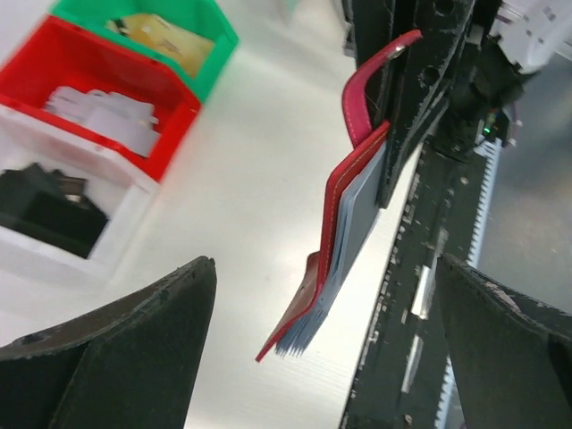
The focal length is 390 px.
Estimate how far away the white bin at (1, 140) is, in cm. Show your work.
Actual size ≈ 16.2 cm
Edges: (8, 271), (63, 131)
Size in the image = sqrt((63 - 8)^2 + (271 - 131)^2) = 150 px
Depth = focal length * actual size / size in the image = 390 * 16.2 / 150 = 42.1 cm
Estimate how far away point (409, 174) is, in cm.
58.3
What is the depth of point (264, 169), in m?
0.521
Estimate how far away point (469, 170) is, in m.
0.614
